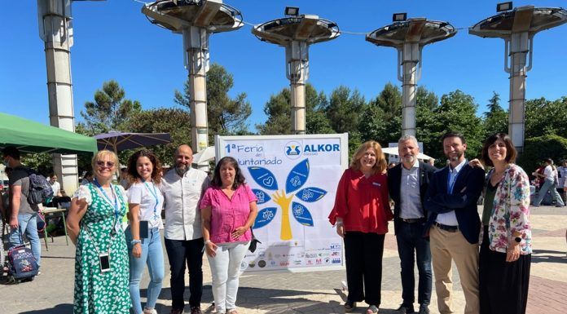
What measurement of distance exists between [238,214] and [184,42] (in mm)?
17908

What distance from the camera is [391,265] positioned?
572 cm

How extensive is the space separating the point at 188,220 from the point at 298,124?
65.0 feet

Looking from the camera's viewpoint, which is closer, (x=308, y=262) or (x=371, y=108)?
(x=308, y=262)

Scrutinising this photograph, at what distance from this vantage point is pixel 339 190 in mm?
3859

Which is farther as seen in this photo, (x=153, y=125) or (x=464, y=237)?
(x=153, y=125)

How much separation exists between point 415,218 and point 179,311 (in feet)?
8.50

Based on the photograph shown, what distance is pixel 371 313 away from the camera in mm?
3715

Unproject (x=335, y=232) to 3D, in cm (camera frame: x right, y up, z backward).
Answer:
(65, -96, -453)

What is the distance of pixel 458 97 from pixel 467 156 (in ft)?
39.5

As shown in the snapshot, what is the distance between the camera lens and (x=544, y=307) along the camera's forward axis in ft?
12.7

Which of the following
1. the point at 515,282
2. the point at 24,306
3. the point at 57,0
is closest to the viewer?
the point at 515,282

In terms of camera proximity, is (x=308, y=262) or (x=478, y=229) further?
(x=308, y=262)

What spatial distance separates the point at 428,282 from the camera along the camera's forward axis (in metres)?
3.68

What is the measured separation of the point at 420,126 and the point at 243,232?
29.5 metres

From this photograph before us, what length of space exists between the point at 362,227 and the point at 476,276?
3.59 feet

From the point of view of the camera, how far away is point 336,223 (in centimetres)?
385

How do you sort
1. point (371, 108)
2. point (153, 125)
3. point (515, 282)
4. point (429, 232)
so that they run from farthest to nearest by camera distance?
point (371, 108) → point (153, 125) → point (429, 232) → point (515, 282)

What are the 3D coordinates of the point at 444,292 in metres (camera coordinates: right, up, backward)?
(1.61, -1.35, -3.60)

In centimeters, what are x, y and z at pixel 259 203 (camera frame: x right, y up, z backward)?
(-29, -56, -434)

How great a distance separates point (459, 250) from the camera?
10.8 ft

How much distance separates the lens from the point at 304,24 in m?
21.2

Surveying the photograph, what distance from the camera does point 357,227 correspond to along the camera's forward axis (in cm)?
369
